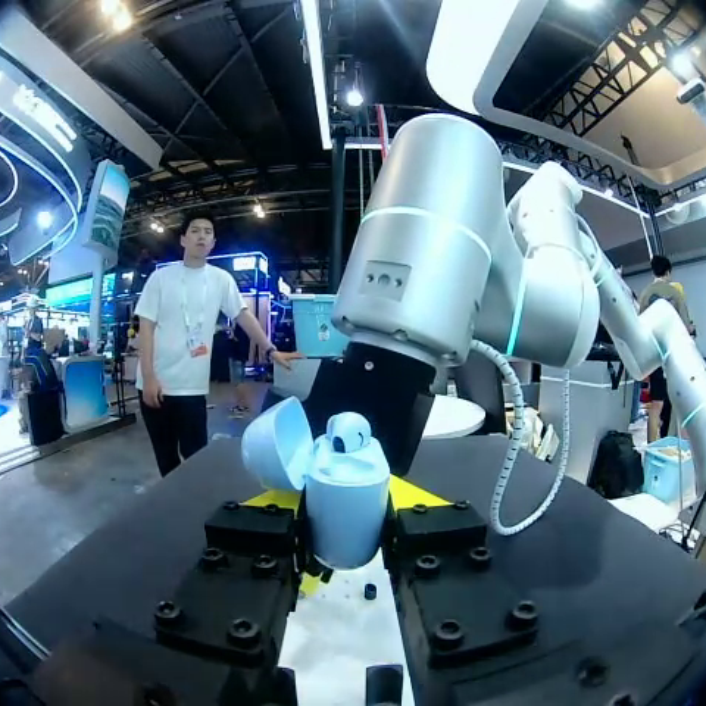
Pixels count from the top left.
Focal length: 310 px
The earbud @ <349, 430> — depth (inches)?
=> Close to 3.8 inches.
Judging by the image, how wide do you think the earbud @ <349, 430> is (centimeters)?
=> It's about 1.4 centimeters across.
